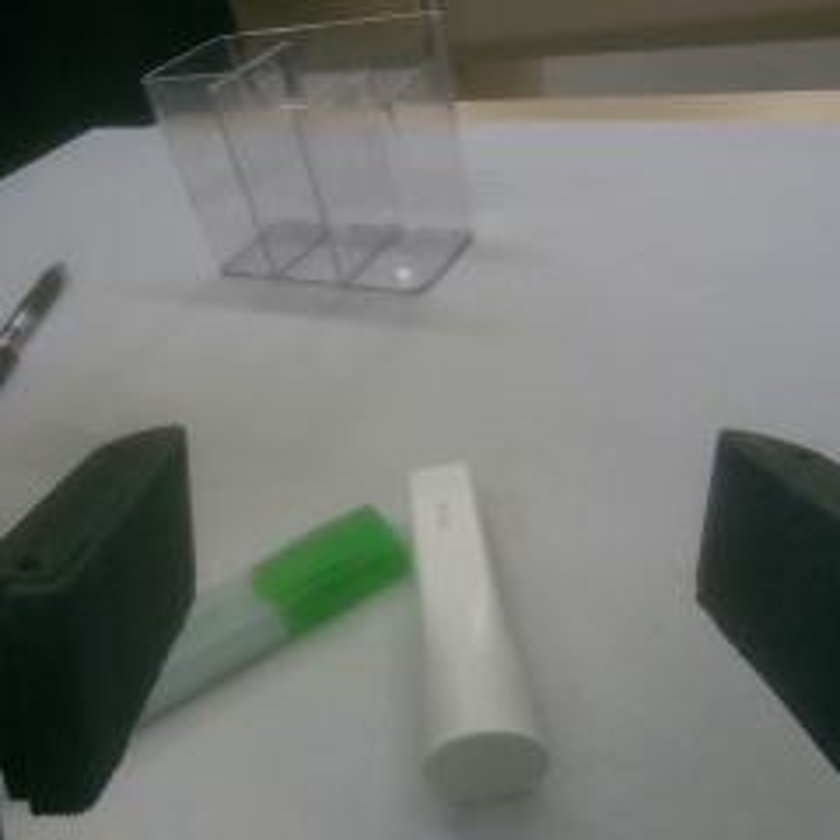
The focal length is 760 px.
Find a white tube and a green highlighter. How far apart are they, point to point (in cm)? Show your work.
White tube: at (488, 750), depth ~ 15.4 cm
Green highlighter: at (344, 561), depth ~ 21.1 cm
Gap in the image plane ~ 4.2 cm
Depth gap = 21.1 - 15.4 = 5.7 cm
Distance = sqrt(gap in the image plane**2 + depth gap**2) = sqrt(4.2**2 + 5.7**2) = 7.1 cm
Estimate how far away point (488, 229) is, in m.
0.38
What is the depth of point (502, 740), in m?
0.15
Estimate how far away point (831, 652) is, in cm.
7.6
